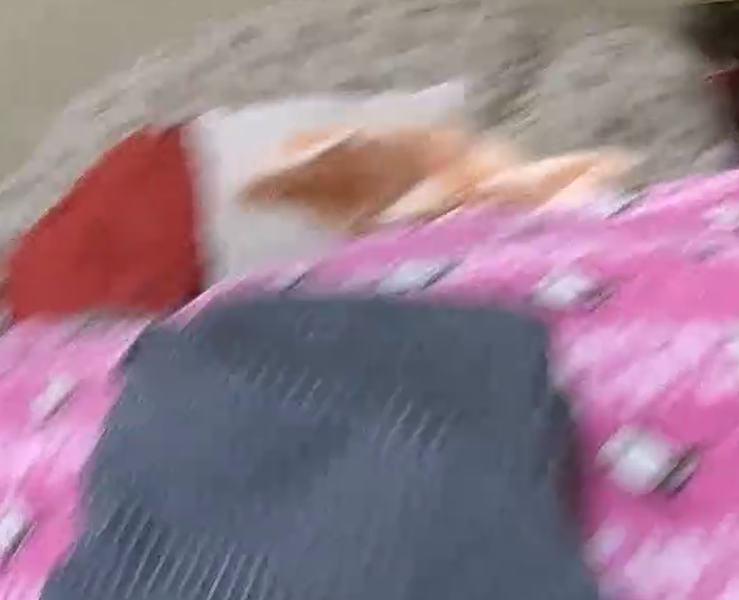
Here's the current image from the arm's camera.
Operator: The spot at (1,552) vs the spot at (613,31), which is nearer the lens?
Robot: the spot at (1,552)
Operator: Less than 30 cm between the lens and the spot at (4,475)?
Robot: nope
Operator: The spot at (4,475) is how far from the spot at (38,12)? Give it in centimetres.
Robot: 123.6 cm
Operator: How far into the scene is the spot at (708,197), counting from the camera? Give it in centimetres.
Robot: 52.3 cm
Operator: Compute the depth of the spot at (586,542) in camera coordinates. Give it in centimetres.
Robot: 25.4 cm
